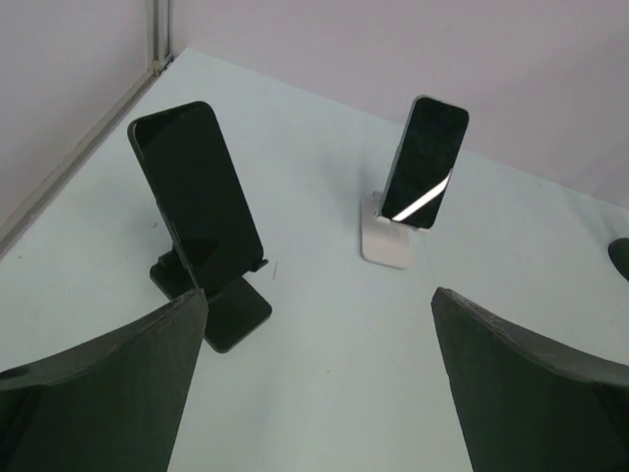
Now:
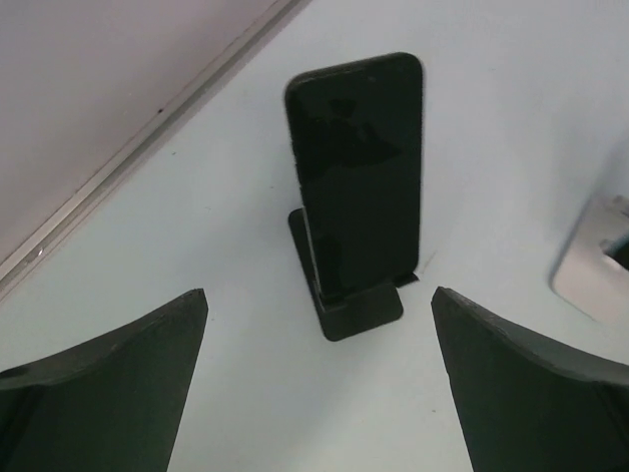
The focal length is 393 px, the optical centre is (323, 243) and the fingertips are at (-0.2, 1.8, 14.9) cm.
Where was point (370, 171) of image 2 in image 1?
[204, 181]
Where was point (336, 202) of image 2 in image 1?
[188, 207]
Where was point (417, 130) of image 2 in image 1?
[224, 150]
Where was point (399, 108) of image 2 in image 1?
[206, 135]
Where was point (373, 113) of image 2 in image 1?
[191, 139]
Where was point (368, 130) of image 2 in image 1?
[192, 151]
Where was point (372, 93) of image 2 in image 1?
[186, 126]
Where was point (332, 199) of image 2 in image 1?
[184, 205]
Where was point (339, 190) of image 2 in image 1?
[187, 197]
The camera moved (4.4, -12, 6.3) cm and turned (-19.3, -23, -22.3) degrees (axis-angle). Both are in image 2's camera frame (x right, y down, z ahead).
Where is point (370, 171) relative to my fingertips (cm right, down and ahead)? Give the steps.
In image 1: (204, 181)
Lens distortion: small
Corrected for the turn = (204, 181) rotated by (19.3, 23, 22.3) degrees = (422, 22)
Disparity in y = 22 − 171 = -149 px
Pixels from centre = 22 − 243 = -221 px
Depth = (focal length × move down − pixels from centre × move ahead) ÷ disparity = (393 × (-12) − (-221) × 6.3) ÷ (-149) = (-4716 − (-1392.3)) ÷ (-149) = -3323.7 ÷ (-149) = 22.3 cm
Right of the camera = (x − centre x) × depth ÷ focal length = (370 − 323) × 22.3 ÷ 393 = 2.7 cm
Down from the camera = (y − centre y) × depth ÷ focal length = (171 − 243) × 22.3 ÷ 393 = -4.1 cm
Offset = (right, down, depth) − fingertips = (2.7, -4.1, 22.3) − (-0.2, 1.8, 14.9) = (2.9, -5.9, 7.4) cm
Between the fingers? no
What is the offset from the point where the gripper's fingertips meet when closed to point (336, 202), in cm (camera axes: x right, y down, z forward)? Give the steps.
In image 1: (188, 207)
Lens distortion: small
Corrected for the turn = (188, 207) rotated by (19.3, 23, 22.3) degrees = (395, 48)
Disparity in y = 48 − 202 = -154 px
Pixels from centre = 48 − 243 = -195 px
Depth = (focal length × move down − pixels from centre × move ahead) ÷ disparity = (393 × (-12) − (-195) × 6.3) ÷ (-154) = (-4716 − (-1228.5)) ÷ (-154) = -3487.5 ÷ (-154) = 22.6 cm
Right of the camera = (x − centre x) × depth ÷ focal length = (336 − 323) × 22.6 ÷ 393 = 0.7 cm
Down from the camera = (y − centre y) × depth ÷ focal length = (202 − 243) × 22.6 ÷ 393 = -2.4 cm
Offset = (right, down, depth) − fingertips = (0.7, -2.4, 22.6) − (-0.2, 1.8, 14.9) = (0.9, -4.2, 7.7) cm
Between the fingers? no
